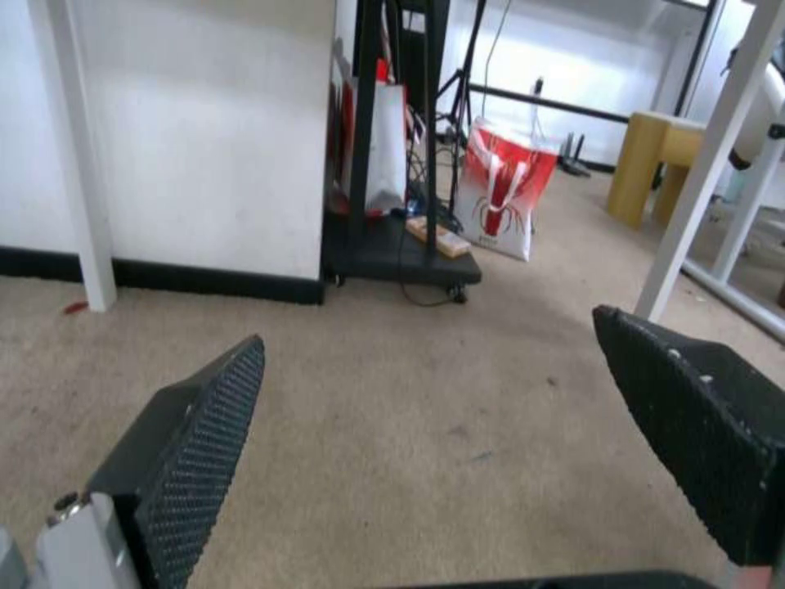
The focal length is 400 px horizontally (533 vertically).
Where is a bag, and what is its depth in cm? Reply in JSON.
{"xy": [508, 170], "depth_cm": 127.2}
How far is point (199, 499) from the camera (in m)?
0.08
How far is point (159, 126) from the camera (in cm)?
74.9
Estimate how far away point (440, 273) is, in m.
1.00
